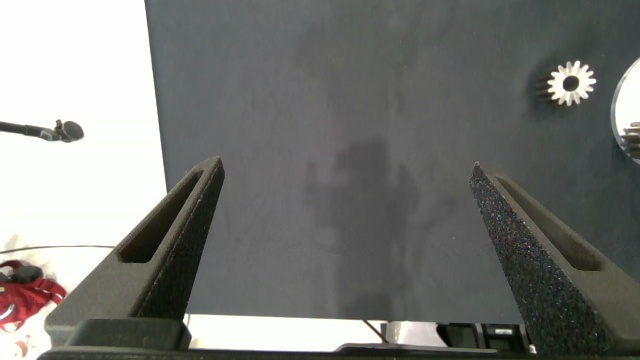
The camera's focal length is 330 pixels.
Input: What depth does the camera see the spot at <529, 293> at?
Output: The depth is 8.9 centimeters.
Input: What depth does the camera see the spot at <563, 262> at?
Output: The depth is 7.8 centimeters.
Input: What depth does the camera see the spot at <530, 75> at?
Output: The depth is 34.2 centimeters.
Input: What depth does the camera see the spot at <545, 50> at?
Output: The depth is 33.6 centimeters.
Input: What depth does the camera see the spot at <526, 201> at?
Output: The depth is 10.1 centimeters.
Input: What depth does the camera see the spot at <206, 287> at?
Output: The depth is 43.6 centimeters.
